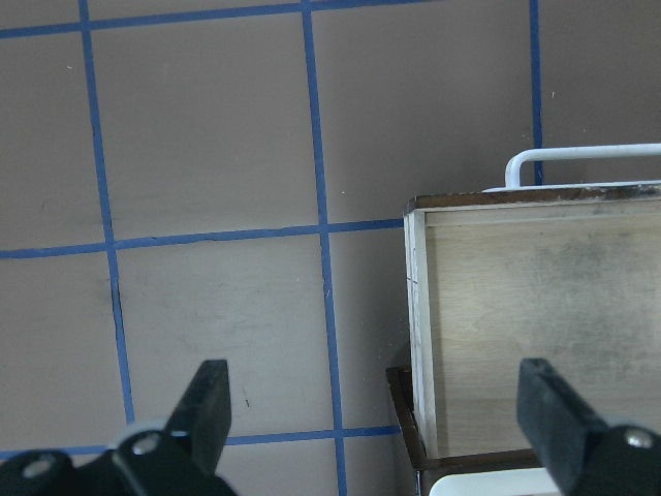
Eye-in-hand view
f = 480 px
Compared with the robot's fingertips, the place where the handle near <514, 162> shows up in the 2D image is higher.
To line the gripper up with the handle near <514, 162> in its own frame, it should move 12.1 cm right and 5.8 cm up.
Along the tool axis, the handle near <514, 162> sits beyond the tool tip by 23.9 cm.
